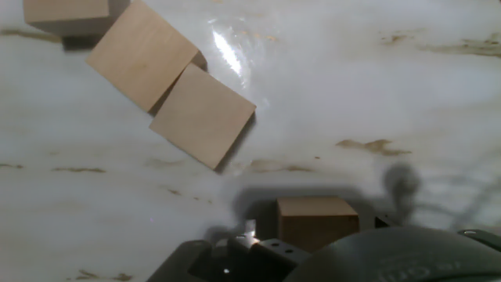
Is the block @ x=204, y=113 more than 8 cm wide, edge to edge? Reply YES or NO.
NO

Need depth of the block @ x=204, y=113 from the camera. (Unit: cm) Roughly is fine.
Approx. 21 cm

